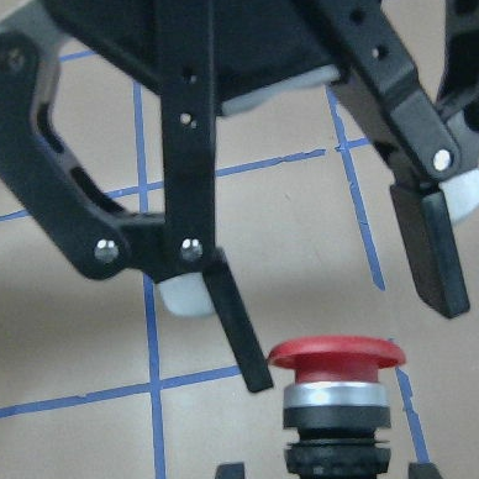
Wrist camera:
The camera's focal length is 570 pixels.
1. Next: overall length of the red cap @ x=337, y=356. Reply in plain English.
About 39 millimeters, I think.
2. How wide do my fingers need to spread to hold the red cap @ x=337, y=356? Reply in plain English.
Roughly 12 millimeters.
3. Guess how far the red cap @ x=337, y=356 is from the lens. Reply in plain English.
The depth is 154 millimeters.
